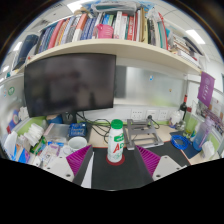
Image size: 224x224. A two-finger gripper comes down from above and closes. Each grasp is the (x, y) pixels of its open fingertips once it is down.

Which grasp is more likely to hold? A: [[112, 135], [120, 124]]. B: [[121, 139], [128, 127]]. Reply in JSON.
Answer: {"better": "A", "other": "slips"}

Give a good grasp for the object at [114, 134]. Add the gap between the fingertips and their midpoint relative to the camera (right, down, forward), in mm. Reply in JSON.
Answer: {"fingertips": [[105, 130], [127, 131]], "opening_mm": 74, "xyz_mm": [14, 66, 294]}

